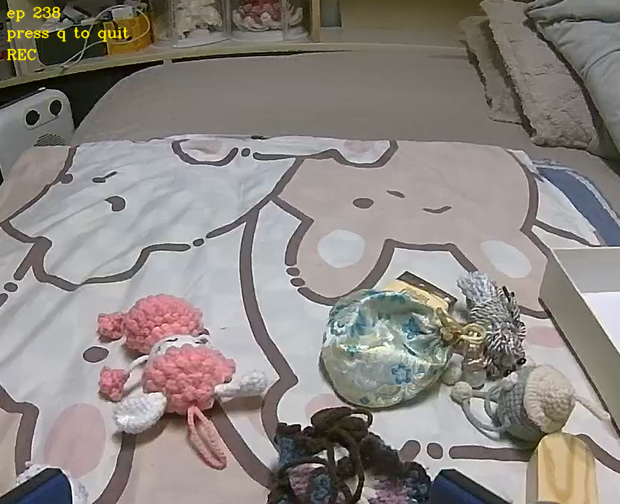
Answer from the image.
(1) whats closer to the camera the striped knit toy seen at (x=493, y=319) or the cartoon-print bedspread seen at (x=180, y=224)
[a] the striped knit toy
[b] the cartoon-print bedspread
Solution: [a]
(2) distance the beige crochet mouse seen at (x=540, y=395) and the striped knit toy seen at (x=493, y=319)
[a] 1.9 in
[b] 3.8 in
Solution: [b]
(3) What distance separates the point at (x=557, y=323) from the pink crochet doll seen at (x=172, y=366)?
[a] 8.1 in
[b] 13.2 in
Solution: [b]
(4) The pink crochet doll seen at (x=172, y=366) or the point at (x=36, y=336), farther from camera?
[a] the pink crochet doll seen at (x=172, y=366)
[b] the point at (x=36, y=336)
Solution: [b]
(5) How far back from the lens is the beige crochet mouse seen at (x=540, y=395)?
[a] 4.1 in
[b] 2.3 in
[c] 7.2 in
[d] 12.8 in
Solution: [d]
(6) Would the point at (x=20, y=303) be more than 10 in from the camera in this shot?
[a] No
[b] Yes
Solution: [b]
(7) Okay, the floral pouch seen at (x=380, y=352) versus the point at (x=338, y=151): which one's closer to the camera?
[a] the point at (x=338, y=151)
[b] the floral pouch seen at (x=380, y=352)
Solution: [b]
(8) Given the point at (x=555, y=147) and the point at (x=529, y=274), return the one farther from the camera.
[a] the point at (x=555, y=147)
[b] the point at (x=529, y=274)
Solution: [a]
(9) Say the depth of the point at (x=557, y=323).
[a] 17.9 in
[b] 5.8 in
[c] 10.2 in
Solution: [a]
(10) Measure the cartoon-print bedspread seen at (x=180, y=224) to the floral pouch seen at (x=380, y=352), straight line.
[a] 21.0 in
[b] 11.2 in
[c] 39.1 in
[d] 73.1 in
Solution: [b]
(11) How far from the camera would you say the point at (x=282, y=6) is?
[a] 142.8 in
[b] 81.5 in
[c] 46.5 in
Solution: [c]
